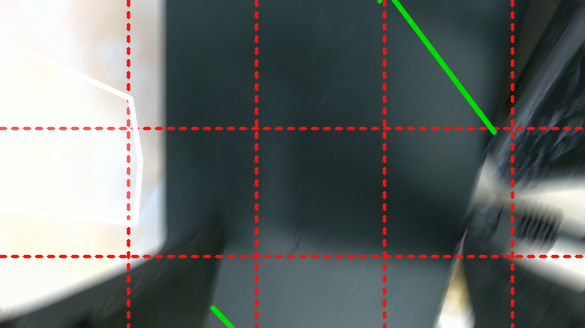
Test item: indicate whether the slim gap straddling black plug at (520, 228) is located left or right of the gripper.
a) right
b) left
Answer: a
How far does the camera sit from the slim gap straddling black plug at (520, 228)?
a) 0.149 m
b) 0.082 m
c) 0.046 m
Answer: a
